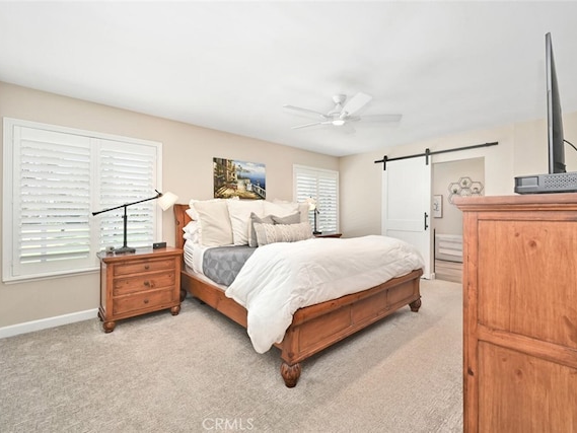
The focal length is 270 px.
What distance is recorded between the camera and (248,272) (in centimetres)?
227

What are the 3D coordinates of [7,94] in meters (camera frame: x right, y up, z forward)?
(-2.73, 1.19, 2.71)

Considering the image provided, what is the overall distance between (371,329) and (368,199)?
329cm

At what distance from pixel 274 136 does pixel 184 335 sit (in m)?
3.16

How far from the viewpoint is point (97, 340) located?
260cm

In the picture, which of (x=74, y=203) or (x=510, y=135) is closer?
(x=74, y=203)

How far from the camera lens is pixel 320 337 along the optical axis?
212 centimetres

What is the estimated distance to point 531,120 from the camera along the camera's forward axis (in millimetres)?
3497

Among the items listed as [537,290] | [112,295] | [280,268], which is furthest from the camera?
[112,295]

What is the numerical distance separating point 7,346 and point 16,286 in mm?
565

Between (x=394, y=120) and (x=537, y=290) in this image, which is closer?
(x=537, y=290)

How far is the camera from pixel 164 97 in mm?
2999

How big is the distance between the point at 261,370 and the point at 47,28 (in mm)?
2919

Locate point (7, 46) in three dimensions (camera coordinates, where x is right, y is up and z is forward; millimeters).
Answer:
(-2168, 1319, 2154)

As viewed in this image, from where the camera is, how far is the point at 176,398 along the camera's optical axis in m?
1.79

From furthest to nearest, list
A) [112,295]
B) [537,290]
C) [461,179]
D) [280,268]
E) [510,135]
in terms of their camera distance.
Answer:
[461,179] → [510,135] → [112,295] → [280,268] → [537,290]

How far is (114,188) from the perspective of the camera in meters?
3.24

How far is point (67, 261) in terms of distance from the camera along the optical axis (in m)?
2.98

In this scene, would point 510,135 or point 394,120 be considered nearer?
point 394,120

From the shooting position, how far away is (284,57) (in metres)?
2.17

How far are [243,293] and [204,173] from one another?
7.61 ft

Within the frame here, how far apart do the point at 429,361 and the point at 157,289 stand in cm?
282

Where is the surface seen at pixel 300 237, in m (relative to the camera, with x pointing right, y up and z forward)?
(0.16, -0.27, 3.36)
